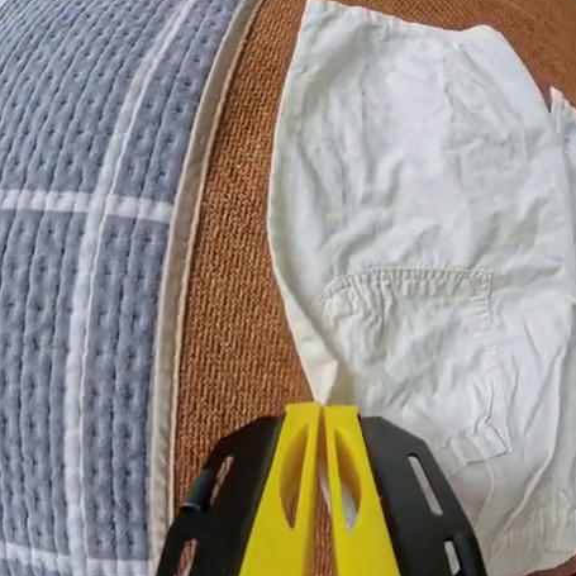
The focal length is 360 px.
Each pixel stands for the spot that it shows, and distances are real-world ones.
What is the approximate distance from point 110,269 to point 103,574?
24.4cm

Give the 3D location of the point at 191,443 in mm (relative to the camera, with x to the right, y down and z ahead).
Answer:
(-75, 111, 244)

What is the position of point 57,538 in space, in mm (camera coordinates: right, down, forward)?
(-197, 180, 205)

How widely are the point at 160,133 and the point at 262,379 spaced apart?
0.22 meters

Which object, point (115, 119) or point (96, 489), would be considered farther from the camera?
point (115, 119)

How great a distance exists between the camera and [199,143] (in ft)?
0.94

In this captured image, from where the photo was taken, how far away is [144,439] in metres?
0.24

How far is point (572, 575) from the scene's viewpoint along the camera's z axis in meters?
0.31

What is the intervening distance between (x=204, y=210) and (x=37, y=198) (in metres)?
0.14

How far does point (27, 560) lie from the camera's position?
0.635ft

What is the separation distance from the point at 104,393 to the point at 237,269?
13.7cm

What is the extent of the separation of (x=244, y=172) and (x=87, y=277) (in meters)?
0.15

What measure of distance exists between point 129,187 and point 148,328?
0.11 metres

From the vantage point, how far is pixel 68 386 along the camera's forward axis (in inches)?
9.34

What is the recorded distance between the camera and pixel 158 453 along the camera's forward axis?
0.774 ft

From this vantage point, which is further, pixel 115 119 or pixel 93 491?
pixel 115 119

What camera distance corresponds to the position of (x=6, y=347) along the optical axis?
0.23 m

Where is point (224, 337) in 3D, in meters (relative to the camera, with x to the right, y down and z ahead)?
(-0.048, 0.036, 0.270)

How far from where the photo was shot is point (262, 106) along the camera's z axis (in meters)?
0.32

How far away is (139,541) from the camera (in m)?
0.22
